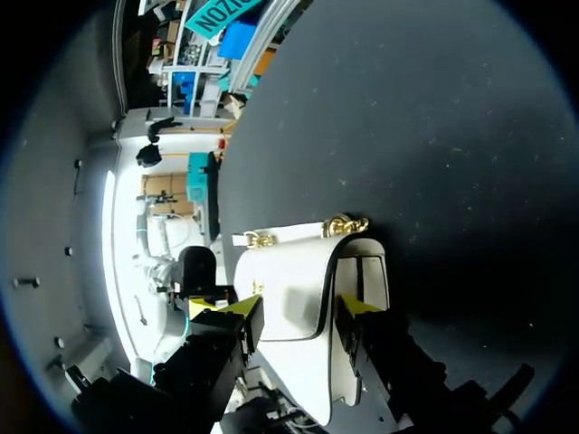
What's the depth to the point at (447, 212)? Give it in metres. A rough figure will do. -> Roughly 0.08 metres.
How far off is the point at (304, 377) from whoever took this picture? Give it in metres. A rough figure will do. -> Roughly 0.10 metres.
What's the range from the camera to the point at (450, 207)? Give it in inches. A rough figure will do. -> Roughly 3 inches.
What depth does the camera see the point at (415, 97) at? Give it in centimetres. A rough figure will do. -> Roughly 8 centimetres.
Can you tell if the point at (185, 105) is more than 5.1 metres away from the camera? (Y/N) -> N.
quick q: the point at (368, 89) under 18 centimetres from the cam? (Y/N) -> Y.
